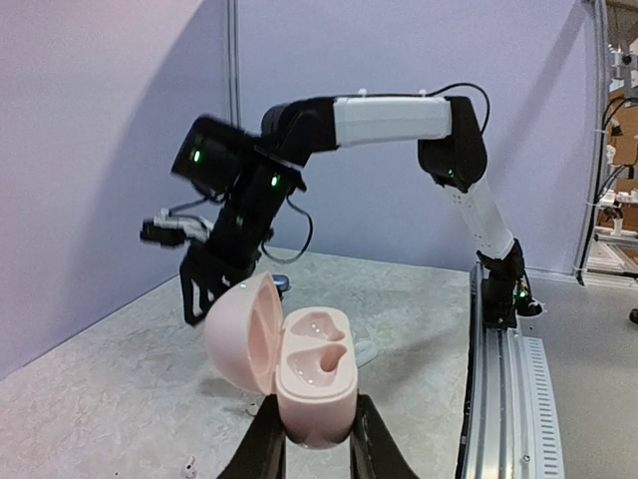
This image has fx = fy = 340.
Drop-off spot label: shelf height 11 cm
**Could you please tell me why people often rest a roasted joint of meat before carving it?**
Resting lets the juices settle back into the meat so that it stays moist when carved.

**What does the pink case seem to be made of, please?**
Smooth plastic

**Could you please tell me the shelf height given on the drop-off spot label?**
11 cm

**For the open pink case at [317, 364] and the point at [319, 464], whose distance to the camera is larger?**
the point at [319, 464]

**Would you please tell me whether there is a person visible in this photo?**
No, there is no person visible in the photo.

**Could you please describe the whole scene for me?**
A pale pink case with its lid open is held up by a dark gripper at the bottom of the view. Behind it, a black and white robot arm reaches over a light, speckled work surface. Plain pale lavender-grey panels stand behind the table, and a metal rail runs along the right side.

